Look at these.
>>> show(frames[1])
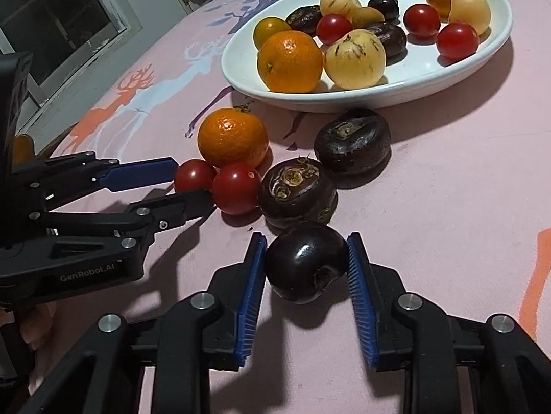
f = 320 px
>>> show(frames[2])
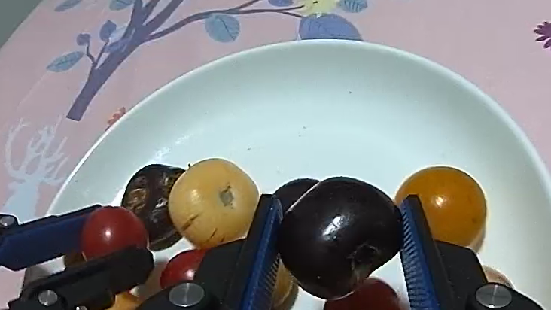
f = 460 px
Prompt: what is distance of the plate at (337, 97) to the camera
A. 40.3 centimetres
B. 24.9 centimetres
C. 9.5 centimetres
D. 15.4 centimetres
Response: B

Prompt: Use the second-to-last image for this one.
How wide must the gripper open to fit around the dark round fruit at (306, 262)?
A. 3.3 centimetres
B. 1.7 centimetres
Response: A

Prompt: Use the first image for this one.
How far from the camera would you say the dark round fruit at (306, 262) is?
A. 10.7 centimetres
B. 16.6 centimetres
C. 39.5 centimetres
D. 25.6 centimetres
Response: A

